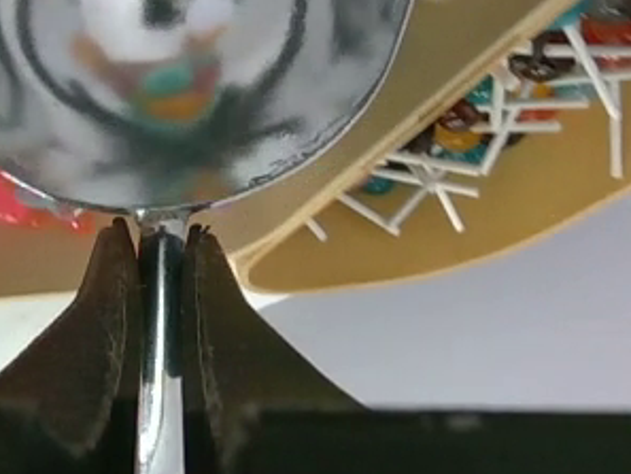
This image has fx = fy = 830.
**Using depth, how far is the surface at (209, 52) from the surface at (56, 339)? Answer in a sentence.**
The direct distance between the surface at (209, 52) and the surface at (56, 339) works out to 4.2 centimeters.

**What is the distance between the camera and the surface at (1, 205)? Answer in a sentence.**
The camera is separated from the surface at (1, 205) by 17.7 centimeters.

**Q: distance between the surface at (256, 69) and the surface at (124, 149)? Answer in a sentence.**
The distance from the surface at (256, 69) to the surface at (124, 149) is 2.2 centimeters.

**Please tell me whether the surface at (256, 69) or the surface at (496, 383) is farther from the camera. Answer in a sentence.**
From the camera's viewpoint, the farther of the surface at (256, 69) and the surface at (496, 383) is the surface at (496, 383).

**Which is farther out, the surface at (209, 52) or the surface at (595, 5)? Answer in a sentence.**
Of the pair the surface at (209, 52) and the surface at (595, 5), the one farther out is the surface at (595, 5).

